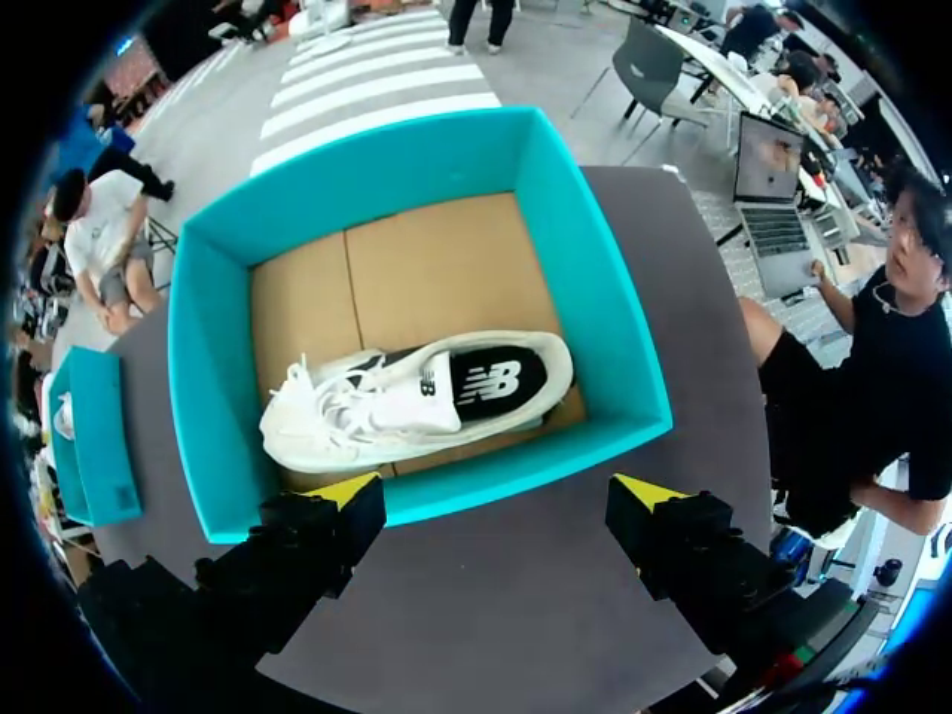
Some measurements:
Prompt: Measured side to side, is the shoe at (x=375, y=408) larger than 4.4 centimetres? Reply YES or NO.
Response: YES.

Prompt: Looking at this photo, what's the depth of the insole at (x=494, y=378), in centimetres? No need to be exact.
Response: About 27 centimetres from the camera.

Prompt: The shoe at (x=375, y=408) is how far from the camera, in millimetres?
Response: That's 210 millimetres.

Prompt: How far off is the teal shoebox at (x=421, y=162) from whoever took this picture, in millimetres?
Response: Depth: 254 millimetres.

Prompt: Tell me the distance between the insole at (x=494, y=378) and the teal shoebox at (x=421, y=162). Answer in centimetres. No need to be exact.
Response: Looks like 22 centimetres.

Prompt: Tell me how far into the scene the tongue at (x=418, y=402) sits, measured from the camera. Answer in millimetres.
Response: 203 millimetres, roughly.

